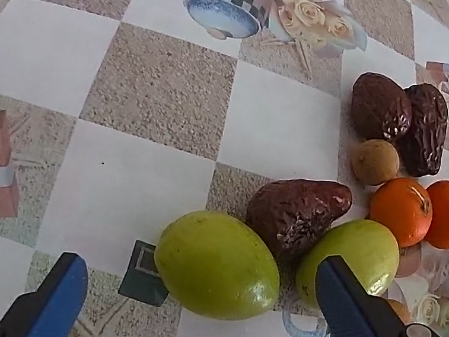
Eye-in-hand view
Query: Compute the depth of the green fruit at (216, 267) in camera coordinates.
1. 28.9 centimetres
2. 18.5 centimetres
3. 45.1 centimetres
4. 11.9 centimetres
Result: 4
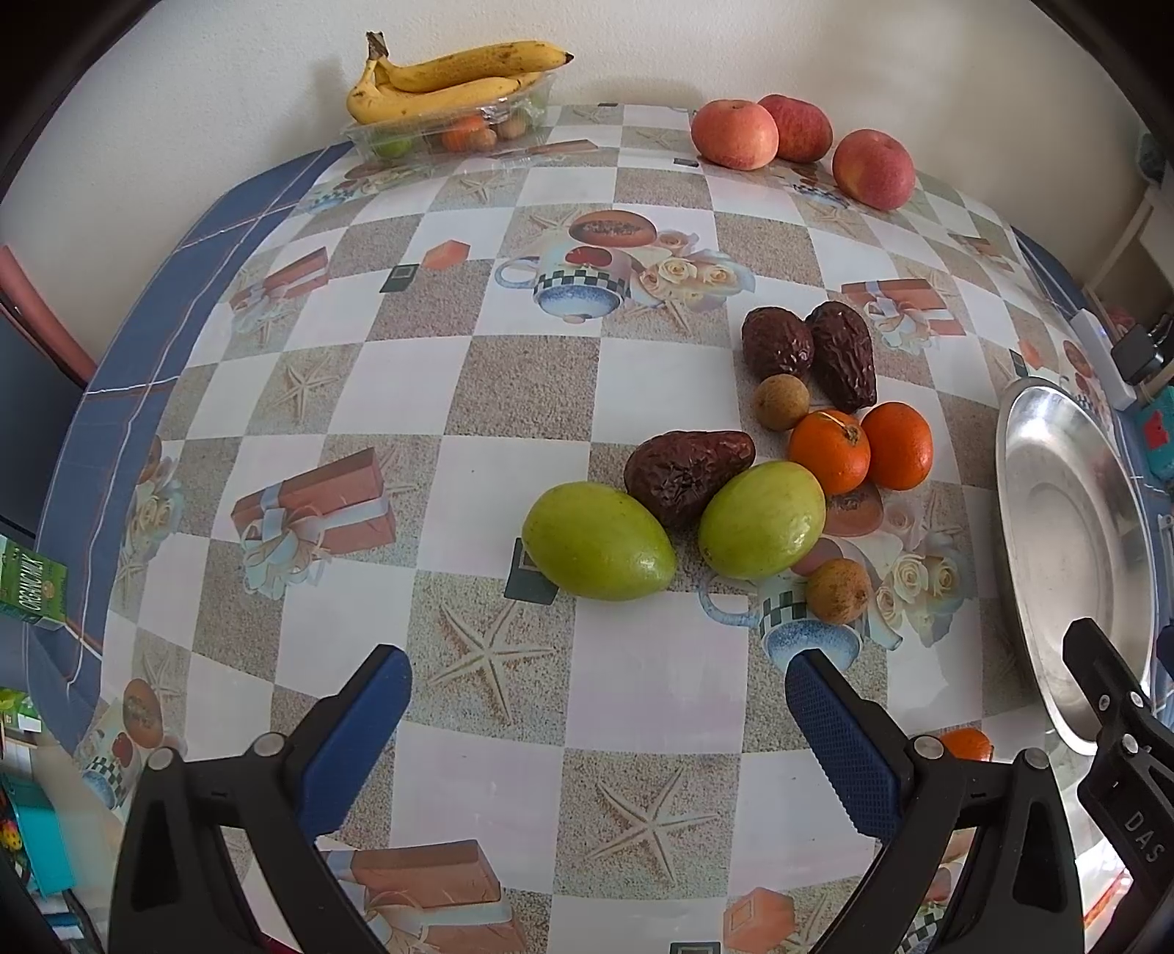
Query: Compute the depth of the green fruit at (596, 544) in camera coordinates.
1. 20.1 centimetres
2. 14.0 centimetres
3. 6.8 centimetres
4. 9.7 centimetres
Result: 2
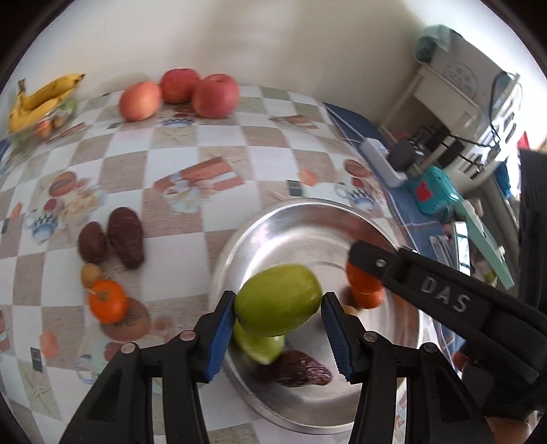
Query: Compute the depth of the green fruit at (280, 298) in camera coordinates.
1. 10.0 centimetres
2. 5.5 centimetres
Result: 1
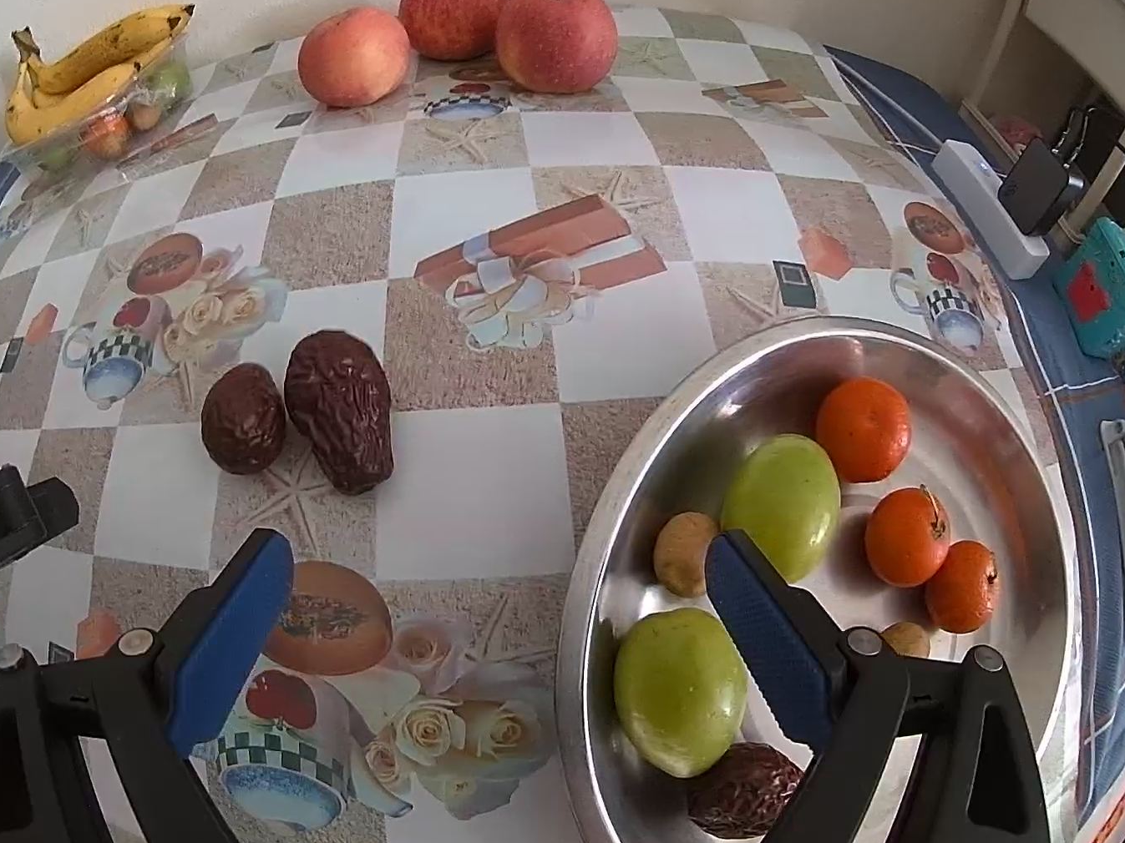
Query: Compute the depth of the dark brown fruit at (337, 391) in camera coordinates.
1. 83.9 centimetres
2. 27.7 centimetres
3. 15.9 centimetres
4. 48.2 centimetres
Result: 3
